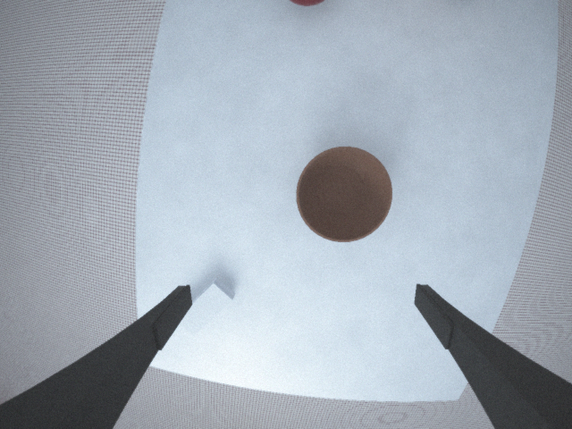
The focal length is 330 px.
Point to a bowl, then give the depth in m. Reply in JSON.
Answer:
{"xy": [344, 194], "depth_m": 0.429}

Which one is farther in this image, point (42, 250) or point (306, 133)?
point (42, 250)

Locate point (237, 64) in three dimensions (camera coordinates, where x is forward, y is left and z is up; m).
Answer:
(0.398, 0.066, 0.197)

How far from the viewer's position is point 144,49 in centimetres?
104.6

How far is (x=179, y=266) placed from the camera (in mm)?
469

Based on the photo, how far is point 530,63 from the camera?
368mm

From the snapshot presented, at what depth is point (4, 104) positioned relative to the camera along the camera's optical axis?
1.10 m

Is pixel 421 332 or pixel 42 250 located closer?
pixel 421 332

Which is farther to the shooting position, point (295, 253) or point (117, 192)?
point (117, 192)

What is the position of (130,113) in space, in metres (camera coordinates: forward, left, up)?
(1.105, 0.593, 0.379)

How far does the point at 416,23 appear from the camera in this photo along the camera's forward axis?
37.1cm

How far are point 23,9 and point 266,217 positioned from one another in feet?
5.51

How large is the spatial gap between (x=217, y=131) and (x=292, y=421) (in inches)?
60.03

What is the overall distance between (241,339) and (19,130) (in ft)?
4.78

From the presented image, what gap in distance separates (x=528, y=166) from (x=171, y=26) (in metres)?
0.57

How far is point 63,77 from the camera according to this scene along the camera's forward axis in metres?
1.07

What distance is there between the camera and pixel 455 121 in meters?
0.40

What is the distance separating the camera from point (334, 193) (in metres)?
0.43
